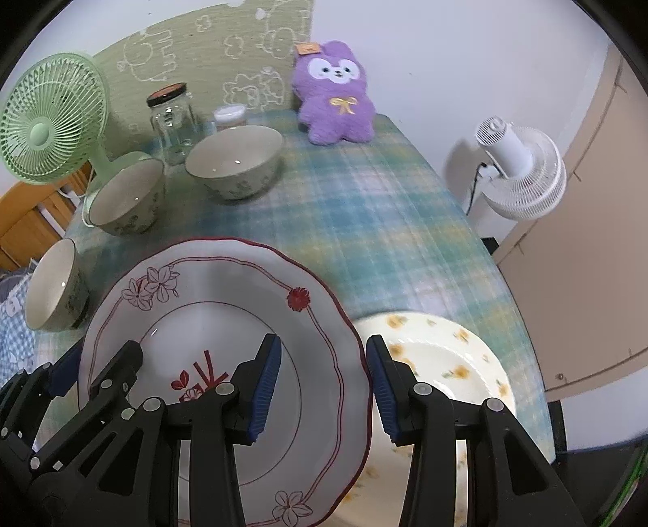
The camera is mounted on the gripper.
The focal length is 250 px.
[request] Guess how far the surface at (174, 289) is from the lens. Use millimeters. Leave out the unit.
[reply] 134
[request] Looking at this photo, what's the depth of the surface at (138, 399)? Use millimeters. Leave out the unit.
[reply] 110
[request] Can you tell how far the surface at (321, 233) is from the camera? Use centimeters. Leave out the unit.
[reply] 28.3
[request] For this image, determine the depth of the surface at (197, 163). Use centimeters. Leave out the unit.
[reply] 26.2
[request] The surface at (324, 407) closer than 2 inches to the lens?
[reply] No
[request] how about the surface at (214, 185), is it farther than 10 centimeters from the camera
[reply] Yes
